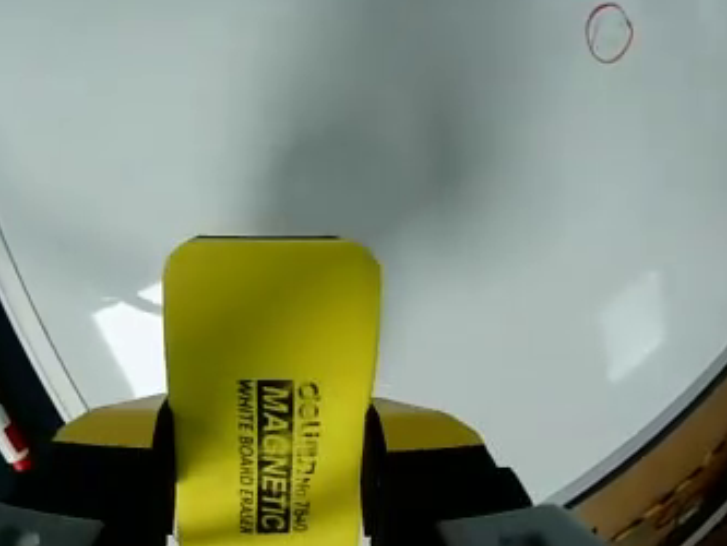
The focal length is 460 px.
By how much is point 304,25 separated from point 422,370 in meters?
0.172

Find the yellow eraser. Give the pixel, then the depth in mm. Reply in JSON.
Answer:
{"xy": [269, 402], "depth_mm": 93}

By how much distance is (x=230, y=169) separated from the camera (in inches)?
7.40

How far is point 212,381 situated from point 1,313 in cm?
17.4

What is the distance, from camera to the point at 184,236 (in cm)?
18.9

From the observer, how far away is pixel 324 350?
0.095 meters

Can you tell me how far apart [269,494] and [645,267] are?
251 millimetres

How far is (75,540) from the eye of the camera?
0.047 m

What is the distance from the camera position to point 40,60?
0.158 metres

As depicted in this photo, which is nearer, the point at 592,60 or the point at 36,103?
the point at 36,103

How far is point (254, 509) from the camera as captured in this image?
0.094 metres

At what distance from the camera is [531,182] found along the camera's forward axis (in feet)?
0.717

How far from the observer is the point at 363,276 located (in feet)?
0.317

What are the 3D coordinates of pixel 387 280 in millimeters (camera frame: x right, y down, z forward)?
(11, 4, 212)

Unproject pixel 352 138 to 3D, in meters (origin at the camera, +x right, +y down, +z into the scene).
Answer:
(-0.004, -0.059, 0.196)

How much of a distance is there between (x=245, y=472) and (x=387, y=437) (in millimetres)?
32

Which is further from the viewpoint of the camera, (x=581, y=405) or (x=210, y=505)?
(x=581, y=405)

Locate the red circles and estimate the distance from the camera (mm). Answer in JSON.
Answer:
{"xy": [612, 33], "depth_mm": 215}

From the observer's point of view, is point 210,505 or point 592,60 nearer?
point 210,505
